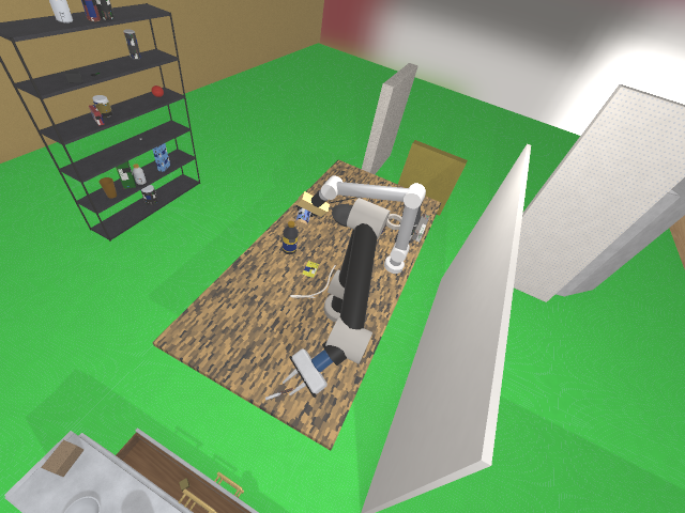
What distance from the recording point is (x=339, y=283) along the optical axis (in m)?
1.22

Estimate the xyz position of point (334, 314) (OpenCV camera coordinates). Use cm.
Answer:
(-3.2, 23.2, 131.8)

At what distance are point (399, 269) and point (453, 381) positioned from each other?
0.62 metres

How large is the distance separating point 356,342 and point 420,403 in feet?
1.90

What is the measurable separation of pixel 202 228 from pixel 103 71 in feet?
3.35

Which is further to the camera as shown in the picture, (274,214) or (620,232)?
(274,214)

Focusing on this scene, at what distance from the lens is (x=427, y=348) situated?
5.513 feet

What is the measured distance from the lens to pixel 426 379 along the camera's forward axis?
1383mm

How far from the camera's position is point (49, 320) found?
174.3 centimetres

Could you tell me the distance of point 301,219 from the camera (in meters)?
1.55

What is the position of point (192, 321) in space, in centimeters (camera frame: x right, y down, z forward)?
(-55.9, 24.1, 123.4)

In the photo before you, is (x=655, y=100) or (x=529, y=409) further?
(x=529, y=409)

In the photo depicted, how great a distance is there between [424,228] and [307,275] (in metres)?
0.70

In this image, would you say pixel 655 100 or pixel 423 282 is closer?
pixel 655 100

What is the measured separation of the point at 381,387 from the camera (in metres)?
1.81

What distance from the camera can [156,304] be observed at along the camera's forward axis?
6.260 feet

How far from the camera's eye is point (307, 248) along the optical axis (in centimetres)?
157.9

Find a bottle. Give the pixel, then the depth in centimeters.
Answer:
(290, 238), 145.8 centimeters
